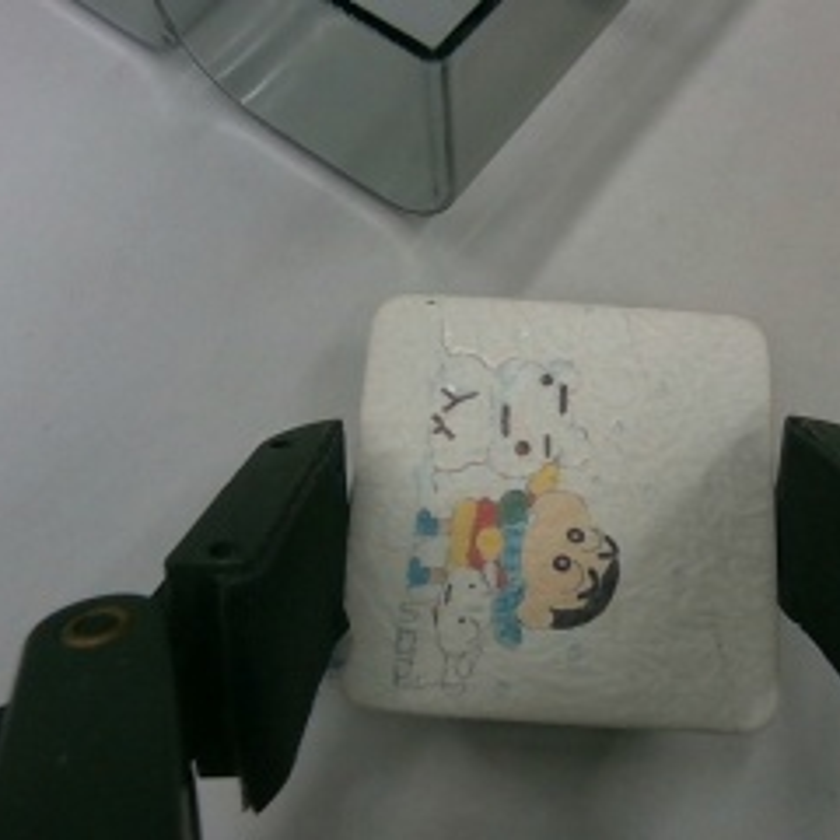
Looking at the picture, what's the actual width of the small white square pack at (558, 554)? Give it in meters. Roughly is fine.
0.05 m wide.
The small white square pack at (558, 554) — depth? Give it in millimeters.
Somewhere near 88 mm.
